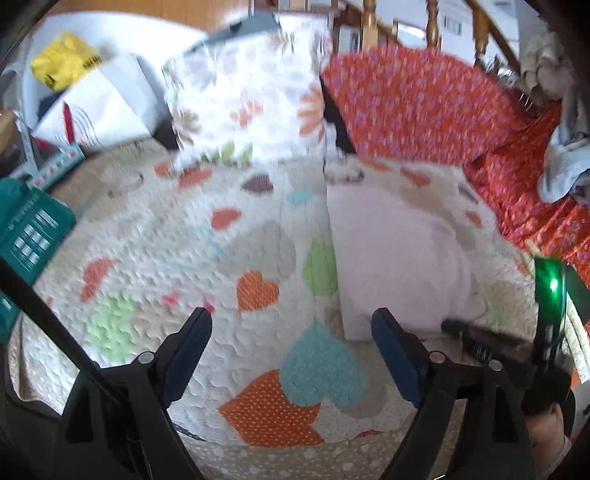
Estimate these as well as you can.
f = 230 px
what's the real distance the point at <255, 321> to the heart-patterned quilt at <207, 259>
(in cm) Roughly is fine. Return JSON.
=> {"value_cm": 13}
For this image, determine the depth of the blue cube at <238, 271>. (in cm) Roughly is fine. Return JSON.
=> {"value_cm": null}
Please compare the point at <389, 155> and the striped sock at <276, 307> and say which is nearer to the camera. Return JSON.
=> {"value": null}
